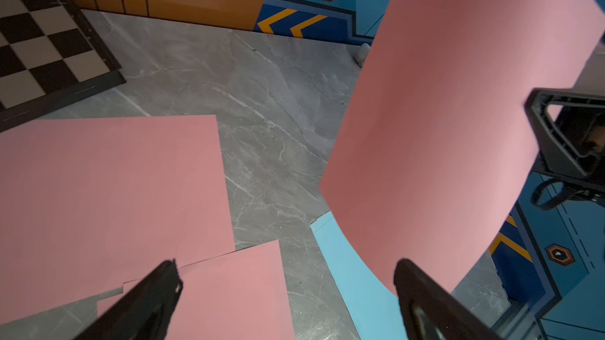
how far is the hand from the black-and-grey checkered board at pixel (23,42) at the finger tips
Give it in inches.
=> About 16.0 in.
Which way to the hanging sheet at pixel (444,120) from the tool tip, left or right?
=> Easy: right.
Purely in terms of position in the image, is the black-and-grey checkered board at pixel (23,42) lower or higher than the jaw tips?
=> In the image, the black-and-grey checkered board at pixel (23,42) appears higher than the jaw tips.
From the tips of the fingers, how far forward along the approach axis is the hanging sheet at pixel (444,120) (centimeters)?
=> 12.2 cm or so.
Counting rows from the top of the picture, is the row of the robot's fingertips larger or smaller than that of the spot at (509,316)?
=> The row number is smaller for the robot's fingertips.
